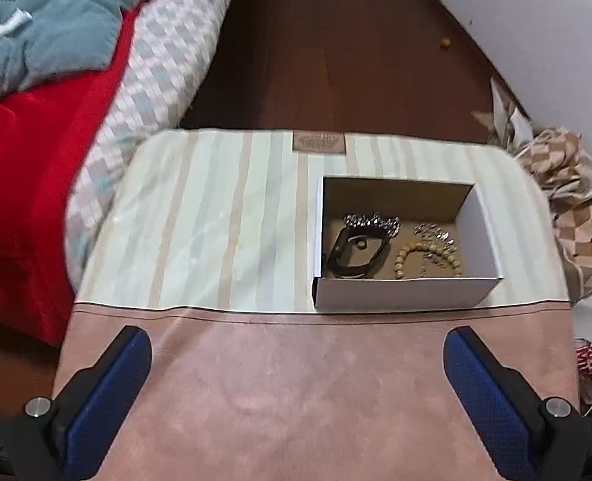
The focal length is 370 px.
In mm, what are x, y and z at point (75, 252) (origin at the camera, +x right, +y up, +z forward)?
(-279, -18, 412)

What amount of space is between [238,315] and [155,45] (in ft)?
1.930

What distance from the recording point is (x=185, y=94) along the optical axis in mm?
629

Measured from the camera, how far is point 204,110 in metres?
1.248

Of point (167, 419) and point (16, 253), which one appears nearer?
point (167, 419)

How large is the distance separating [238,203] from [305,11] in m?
1.747

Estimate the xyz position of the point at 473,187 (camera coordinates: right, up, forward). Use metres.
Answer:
(0.199, 0.058, 0.379)

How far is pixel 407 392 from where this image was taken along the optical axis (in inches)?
12.99

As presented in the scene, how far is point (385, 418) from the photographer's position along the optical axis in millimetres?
317

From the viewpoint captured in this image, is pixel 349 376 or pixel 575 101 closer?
pixel 349 376

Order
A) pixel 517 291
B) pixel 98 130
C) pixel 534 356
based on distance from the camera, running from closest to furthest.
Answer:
1. pixel 534 356
2. pixel 517 291
3. pixel 98 130

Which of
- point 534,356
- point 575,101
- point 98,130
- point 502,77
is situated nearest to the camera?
point 534,356

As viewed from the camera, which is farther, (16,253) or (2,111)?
(2,111)

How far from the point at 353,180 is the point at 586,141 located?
0.957 meters

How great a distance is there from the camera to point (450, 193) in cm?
39.2

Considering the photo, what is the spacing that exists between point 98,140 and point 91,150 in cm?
2.4

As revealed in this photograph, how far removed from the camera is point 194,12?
758 mm

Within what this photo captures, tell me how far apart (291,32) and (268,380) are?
1.673 meters

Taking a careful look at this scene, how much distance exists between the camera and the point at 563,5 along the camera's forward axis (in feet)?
2.539

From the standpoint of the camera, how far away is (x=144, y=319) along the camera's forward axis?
0.371 m

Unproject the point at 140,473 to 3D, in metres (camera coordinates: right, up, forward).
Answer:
(-0.148, -0.226, 0.282)

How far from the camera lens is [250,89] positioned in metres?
1.317

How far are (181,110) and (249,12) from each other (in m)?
1.492
